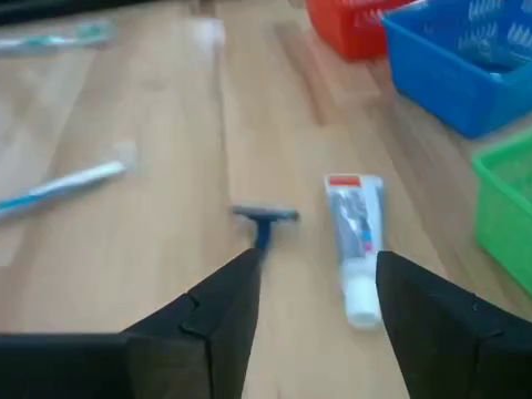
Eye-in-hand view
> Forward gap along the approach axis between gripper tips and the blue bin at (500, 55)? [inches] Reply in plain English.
9.4 in forward.
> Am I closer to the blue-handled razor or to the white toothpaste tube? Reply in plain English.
That's the white toothpaste tube.
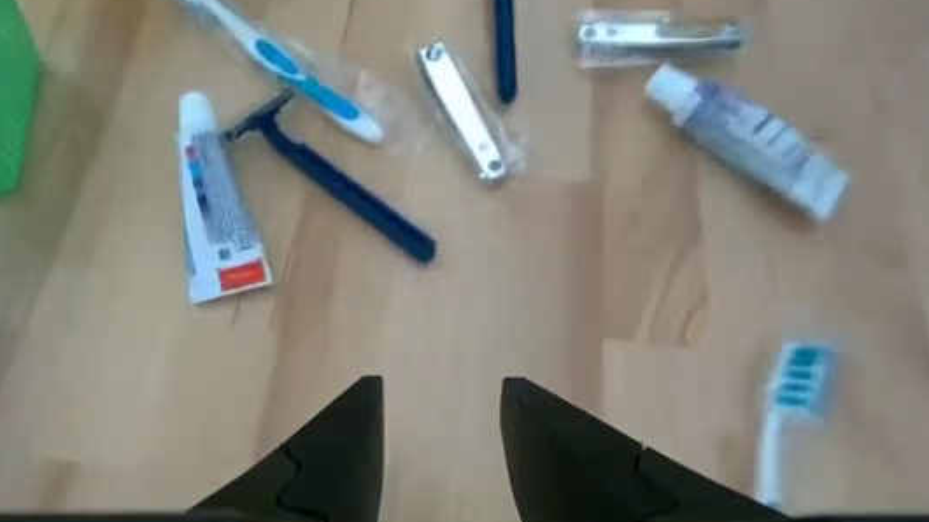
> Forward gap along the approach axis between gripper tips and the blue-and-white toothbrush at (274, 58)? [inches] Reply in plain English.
8.6 in forward.
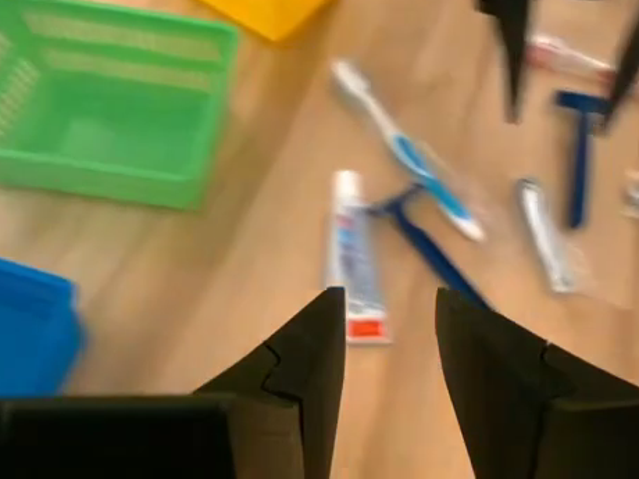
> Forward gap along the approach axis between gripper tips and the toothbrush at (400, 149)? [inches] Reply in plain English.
8.1 in forward.
